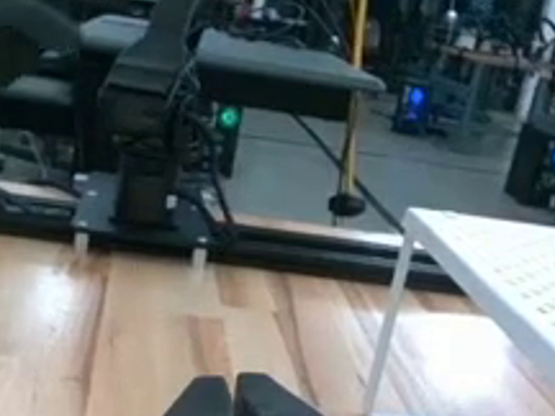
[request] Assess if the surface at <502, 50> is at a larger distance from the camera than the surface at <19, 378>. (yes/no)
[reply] yes
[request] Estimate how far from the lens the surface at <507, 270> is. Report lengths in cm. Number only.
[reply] 40.8
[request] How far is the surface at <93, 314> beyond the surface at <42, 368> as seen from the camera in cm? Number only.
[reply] 9.5
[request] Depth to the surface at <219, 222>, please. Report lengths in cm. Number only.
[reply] 84.3
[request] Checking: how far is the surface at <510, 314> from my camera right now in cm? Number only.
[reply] 35.8
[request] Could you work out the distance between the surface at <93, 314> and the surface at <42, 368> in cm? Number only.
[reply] 9.9
